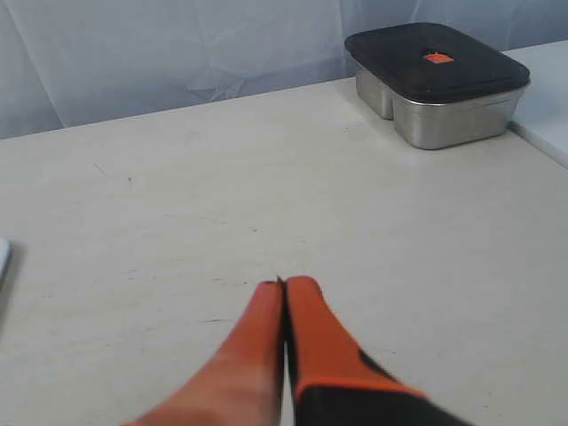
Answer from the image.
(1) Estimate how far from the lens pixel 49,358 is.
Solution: roughly 31.5 centimeters
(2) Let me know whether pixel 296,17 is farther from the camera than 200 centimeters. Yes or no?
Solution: no
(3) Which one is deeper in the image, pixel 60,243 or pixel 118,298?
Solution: pixel 60,243
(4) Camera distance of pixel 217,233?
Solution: roughly 41.3 centimeters
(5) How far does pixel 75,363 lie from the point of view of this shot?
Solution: roughly 30.9 centimeters
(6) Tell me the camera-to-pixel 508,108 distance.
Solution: roughly 48.6 centimeters
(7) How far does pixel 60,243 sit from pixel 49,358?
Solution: roughly 13.4 centimeters
